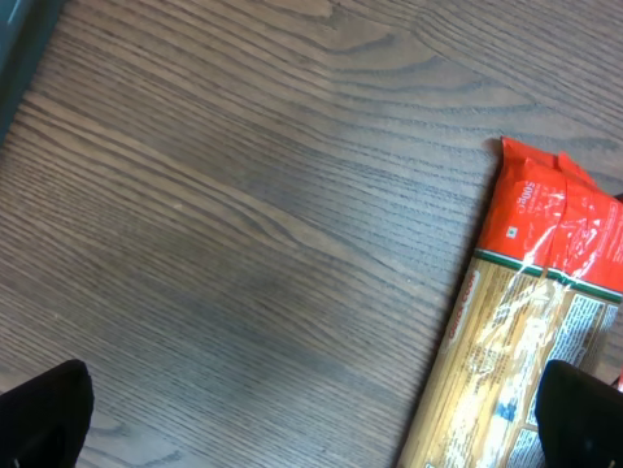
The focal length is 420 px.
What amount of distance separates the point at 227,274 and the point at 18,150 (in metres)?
0.148

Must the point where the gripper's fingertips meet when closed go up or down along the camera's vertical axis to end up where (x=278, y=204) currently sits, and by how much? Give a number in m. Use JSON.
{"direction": "up", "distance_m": 0.052}

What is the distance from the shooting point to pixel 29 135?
25.2 cm

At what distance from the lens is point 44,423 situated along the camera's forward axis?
3.08 inches

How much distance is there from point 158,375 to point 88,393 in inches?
6.92

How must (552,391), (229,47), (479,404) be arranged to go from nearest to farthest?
(552,391) → (479,404) → (229,47)

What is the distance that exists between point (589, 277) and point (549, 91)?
4.41 inches

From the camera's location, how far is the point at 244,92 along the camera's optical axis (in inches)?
9.90

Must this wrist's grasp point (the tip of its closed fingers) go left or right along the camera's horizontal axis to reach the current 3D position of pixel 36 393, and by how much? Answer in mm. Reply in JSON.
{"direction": "left", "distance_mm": 49}

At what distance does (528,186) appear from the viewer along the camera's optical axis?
0.742 feet

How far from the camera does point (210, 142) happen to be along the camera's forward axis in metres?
0.252

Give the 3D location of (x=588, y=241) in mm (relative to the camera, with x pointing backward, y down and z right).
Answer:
(-223, 4, 147)

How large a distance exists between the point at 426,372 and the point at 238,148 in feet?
0.581

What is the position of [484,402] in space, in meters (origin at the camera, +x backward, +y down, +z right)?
(-0.226, 0.091, 0.093)

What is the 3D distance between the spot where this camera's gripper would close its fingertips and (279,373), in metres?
0.171

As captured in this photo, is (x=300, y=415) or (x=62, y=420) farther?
(x=300, y=415)

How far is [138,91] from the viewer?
0.251 m

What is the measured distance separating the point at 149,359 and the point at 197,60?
0.602 feet

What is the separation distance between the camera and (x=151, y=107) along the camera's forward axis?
25.2 centimetres

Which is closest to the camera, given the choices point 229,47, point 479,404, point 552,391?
point 552,391

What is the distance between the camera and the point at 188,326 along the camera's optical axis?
0.257 metres

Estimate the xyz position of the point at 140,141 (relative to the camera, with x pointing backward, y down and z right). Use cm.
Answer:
(-25.2, -5.6, -10.3)

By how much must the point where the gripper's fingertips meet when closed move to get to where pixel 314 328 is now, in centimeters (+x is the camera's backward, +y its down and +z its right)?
(-16.1, 2.3, 0.4)

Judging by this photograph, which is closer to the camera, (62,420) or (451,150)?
(62,420)

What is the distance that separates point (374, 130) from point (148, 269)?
0.160 metres

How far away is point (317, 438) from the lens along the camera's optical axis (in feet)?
0.850
